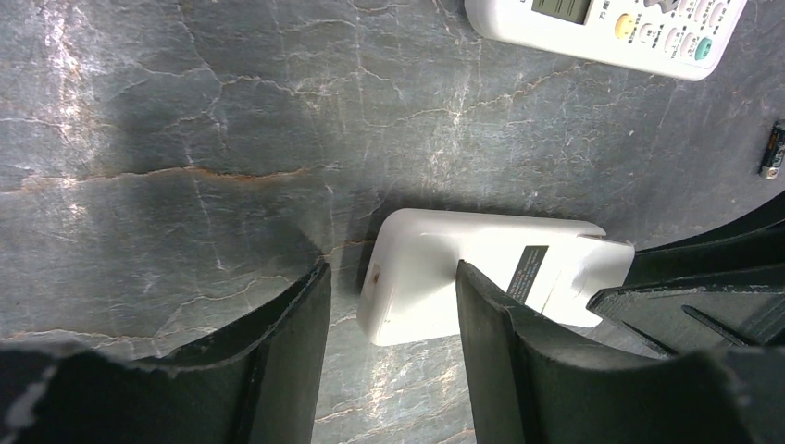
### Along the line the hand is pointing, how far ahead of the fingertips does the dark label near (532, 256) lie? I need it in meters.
0.020

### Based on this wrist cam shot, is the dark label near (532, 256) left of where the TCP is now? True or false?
False

